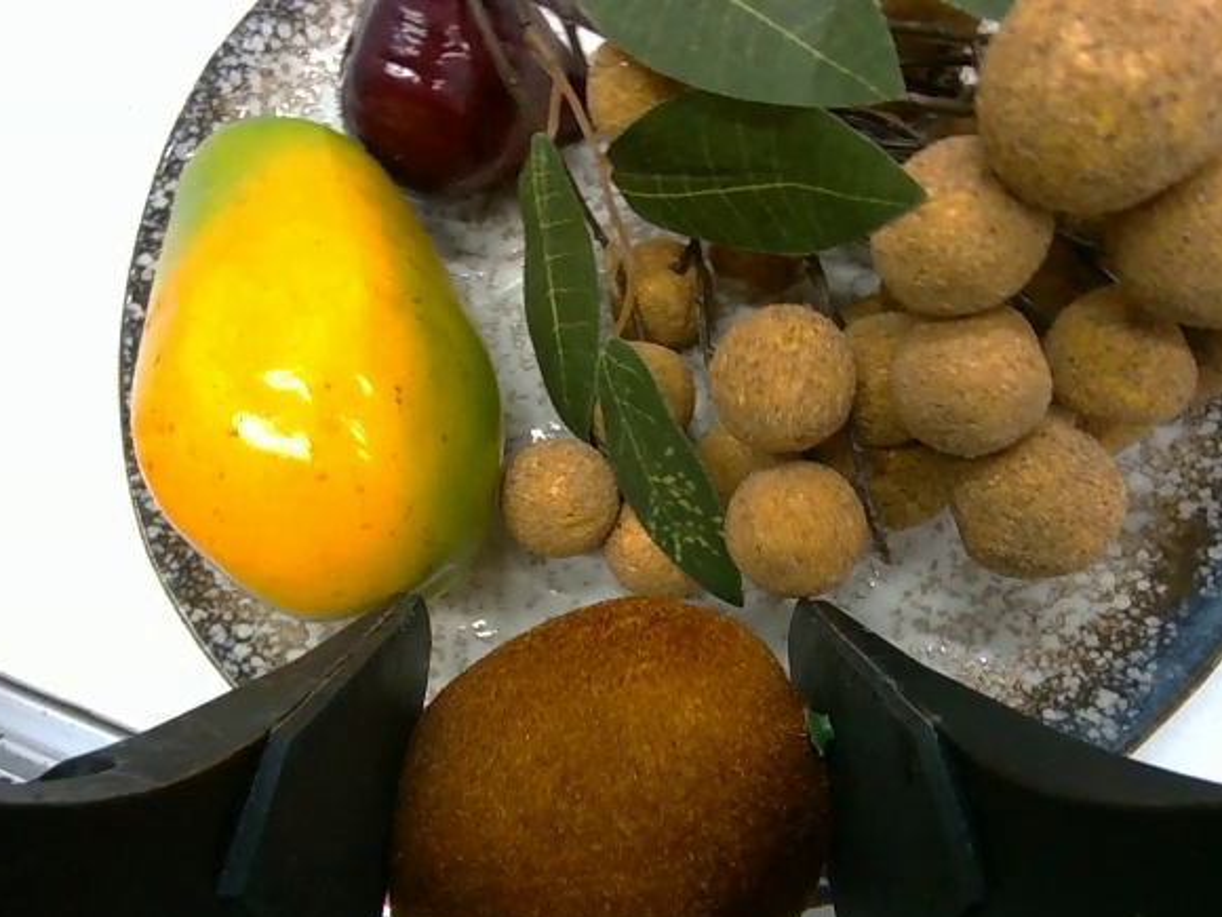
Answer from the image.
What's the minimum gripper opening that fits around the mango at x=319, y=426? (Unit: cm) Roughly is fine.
6 centimetres

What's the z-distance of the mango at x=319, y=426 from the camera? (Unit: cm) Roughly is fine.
14 centimetres

